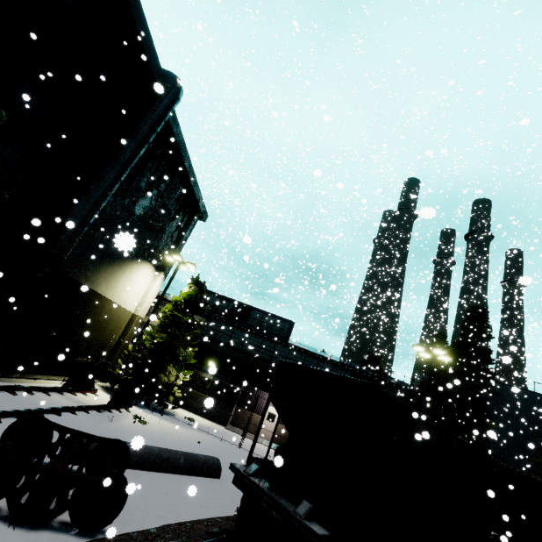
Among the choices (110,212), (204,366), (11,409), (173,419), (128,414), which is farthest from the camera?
(204,366)

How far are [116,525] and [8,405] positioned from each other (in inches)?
257

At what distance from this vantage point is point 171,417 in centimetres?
1734

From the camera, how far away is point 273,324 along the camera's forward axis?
2790 cm

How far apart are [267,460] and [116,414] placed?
9223 millimetres

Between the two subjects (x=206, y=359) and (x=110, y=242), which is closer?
(x=110, y=242)

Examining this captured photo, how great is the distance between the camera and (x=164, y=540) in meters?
5.77

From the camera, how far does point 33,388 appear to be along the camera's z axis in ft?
37.5

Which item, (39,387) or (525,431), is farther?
(525,431)

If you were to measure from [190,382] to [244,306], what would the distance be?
8.78 m

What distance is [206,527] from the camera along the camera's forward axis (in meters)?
6.92

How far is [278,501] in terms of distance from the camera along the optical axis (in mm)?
5839

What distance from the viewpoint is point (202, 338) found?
79.0ft

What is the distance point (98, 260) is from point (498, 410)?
4036 centimetres

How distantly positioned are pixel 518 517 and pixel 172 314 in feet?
71.4

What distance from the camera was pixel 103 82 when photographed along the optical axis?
41.1 feet

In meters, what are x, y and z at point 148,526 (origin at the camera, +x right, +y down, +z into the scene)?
(-2.73, 5.69, 6.17)

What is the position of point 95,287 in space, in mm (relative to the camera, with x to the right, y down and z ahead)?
(-10348, 978, 16349)

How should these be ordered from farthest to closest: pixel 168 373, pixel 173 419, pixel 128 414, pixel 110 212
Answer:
pixel 168 373 → pixel 173 419 → pixel 110 212 → pixel 128 414

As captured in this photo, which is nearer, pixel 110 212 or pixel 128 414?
pixel 128 414

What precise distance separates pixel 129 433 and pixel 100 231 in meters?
10.3

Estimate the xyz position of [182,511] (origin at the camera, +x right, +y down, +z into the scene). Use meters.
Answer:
(-2.33, 6.35, 7.33)

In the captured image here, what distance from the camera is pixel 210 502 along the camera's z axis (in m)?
8.52
